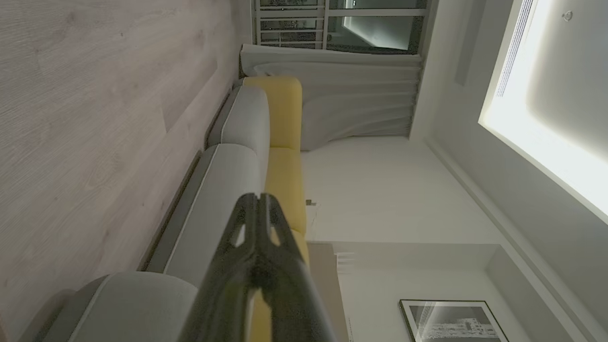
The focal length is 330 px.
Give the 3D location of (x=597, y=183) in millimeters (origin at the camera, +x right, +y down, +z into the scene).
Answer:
(2047, 88, 2460)

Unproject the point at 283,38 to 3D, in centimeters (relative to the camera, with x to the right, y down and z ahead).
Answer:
(-24.8, -154.7, 379.0)

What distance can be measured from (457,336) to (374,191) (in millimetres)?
1329

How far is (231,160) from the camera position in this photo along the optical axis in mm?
1694

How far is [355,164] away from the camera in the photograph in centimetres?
364.2

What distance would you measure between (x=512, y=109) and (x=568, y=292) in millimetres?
1657

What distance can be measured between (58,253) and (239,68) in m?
3.068

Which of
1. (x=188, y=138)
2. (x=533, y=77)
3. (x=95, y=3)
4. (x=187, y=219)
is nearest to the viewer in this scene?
(x=95, y=3)

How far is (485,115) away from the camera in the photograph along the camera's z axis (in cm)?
333.3

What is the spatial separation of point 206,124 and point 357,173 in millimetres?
1869

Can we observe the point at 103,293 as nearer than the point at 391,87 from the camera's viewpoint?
Yes

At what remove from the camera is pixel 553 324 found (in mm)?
2245

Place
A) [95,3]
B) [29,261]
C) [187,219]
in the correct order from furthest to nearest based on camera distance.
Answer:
[187,219] → [95,3] → [29,261]

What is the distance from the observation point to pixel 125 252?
3.237 ft

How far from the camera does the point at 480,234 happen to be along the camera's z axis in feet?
9.260

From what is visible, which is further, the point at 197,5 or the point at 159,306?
the point at 197,5

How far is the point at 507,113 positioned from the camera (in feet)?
10.811

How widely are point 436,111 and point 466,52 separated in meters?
0.728

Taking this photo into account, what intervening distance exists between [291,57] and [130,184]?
2835mm

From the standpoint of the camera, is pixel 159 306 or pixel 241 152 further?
pixel 241 152

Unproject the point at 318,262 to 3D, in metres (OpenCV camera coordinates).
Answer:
(0.091, 0.633, 2.328)

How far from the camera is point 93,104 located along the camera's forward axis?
800 millimetres

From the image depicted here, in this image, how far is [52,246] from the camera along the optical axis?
65.1 cm
